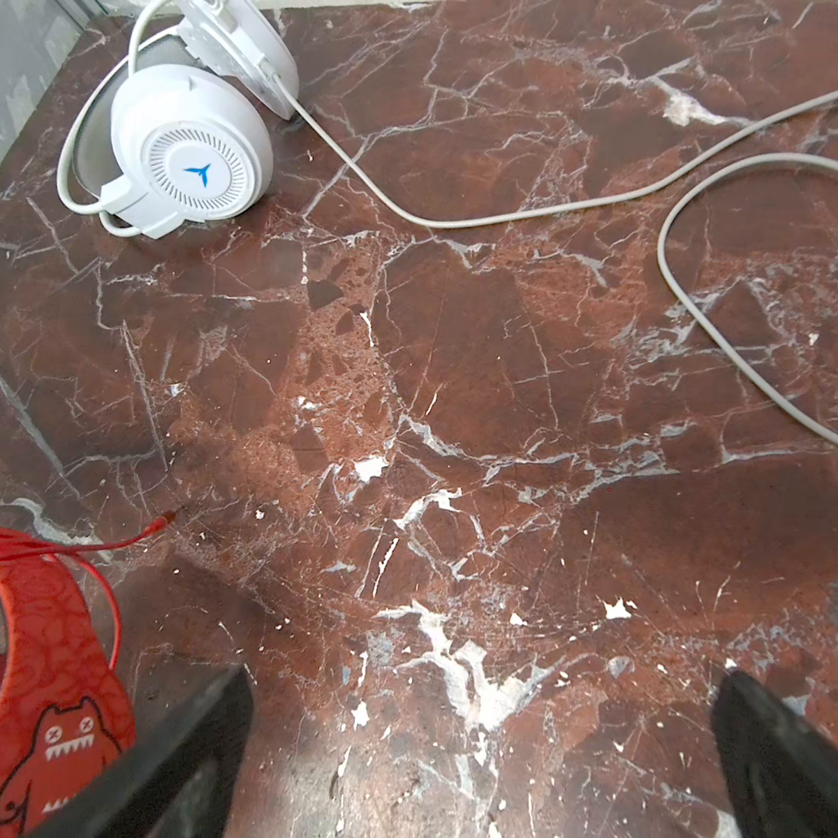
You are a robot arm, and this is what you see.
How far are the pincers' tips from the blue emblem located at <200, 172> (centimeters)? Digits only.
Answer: 37.1
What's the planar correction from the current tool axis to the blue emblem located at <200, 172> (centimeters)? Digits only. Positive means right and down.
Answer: -18.8, -8.5
